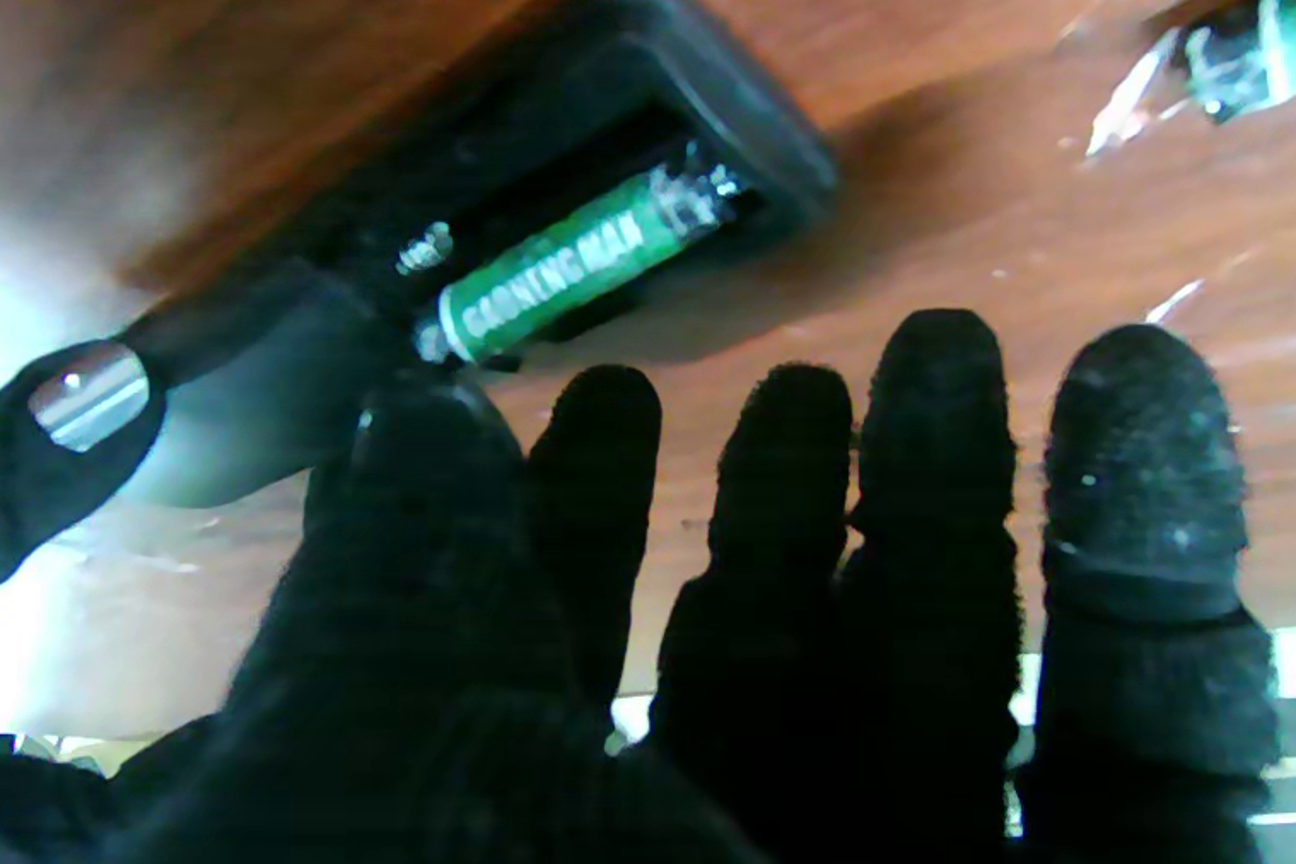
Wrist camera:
Judging by eye, the green battery near x=666, y=205 is 10.9 cm from the camera.
The green battery near x=666, y=205 is approximately 1.1 cm in width.
